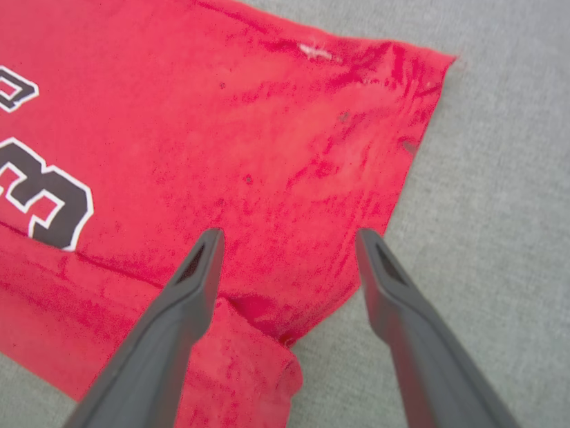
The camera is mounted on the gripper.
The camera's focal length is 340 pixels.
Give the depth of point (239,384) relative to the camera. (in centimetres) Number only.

15.3

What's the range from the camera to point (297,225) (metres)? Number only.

0.172

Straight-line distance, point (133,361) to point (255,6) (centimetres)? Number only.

22.5

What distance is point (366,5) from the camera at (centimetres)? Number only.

21.6

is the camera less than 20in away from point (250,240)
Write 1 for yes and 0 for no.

1

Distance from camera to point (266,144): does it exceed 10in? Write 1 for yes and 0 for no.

0

